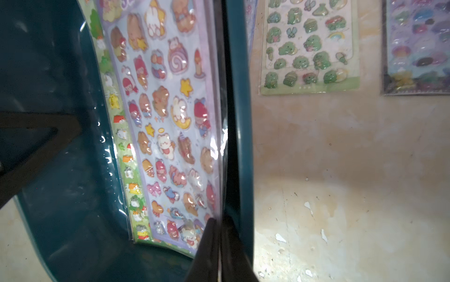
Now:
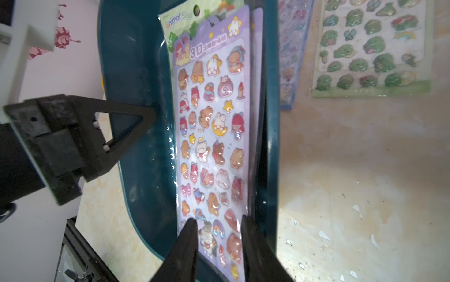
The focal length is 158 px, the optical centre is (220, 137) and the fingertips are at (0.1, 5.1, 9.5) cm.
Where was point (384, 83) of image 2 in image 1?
[323, 80]
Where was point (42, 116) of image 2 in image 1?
out of view
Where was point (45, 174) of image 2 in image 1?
out of view
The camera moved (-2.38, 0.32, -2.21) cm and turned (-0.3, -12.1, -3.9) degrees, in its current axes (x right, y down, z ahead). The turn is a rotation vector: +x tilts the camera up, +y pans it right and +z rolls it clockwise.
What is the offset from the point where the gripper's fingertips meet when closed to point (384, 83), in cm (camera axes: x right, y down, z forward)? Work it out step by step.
Same point in image 1: (323, 80)
Lens distortion: small
Corrected for the turn = (323, 80) rotated by (0.3, 12.1, 3.9) degrees = (384, 78)
Parallax in y = 78 - 83 = -5 px, too small to triangulate
Estimated depth ~ 16.5 cm
Right of the camera ~ 17.3 cm
Down from the camera ~ -5.3 cm
Offset = (right, down, depth) - fingertips = (17.3, -5.3, 16.5) - (0.1, 5.1, 9.5) = (17.2, -10.4, 7.0) cm
Between the fingers? no
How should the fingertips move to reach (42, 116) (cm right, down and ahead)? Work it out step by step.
Same point in image 1: out of view, so can't triangulate
Estimated depth ~ 10.4 cm
Right of the camera = (x - centre x) * depth / focal length = (42 - 220) * 10.4 / 158 = -11.7 cm
Down from the camera = (y - centre y) * depth / focal length = (116 - 137) * 10.4 / 158 = -1.4 cm
Offset = (right, down, depth) - fingertips = (-11.7, -1.4, 10.4) - (0.1, 5.1, 9.5) = (-11.8, -6.5, 0.9) cm
Between the fingers? no
